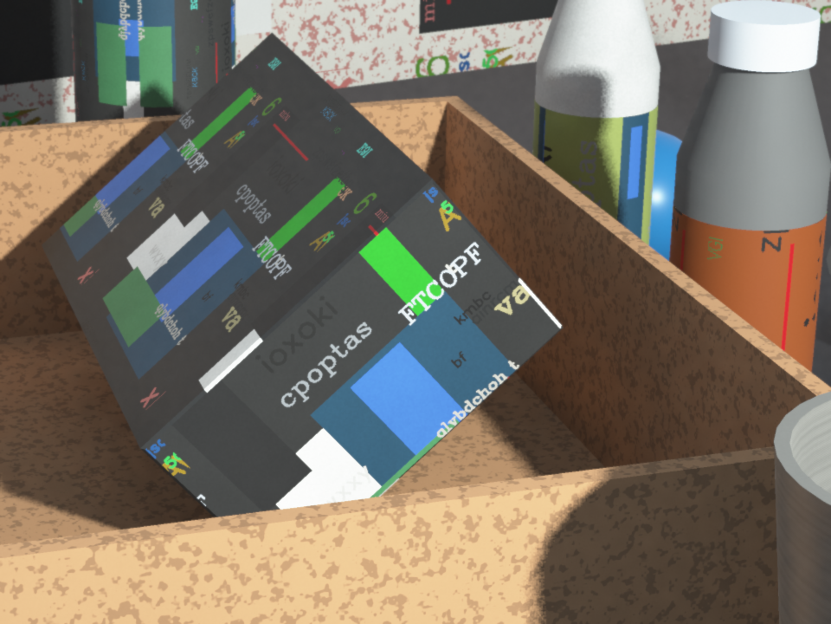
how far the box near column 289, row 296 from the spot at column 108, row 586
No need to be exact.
0.13 meters

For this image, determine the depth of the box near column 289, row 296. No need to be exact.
0.53 meters

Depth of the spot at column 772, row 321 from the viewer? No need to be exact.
0.59 meters

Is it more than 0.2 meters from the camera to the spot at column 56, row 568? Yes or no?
Yes

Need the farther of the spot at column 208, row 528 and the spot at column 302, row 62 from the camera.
The spot at column 302, row 62

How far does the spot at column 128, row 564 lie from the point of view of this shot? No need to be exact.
0.42 meters

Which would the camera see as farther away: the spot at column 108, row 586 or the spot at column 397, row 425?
The spot at column 397, row 425

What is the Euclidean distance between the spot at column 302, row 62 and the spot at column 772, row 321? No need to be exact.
0.16 meters

